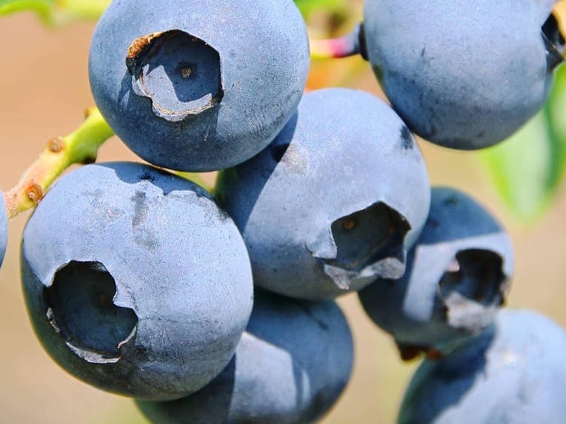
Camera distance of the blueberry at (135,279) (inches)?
4.0
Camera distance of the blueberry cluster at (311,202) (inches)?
4.2
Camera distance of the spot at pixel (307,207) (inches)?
4.2
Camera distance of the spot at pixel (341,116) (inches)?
4.3
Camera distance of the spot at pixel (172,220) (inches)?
4.1
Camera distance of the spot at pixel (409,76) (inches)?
4.4
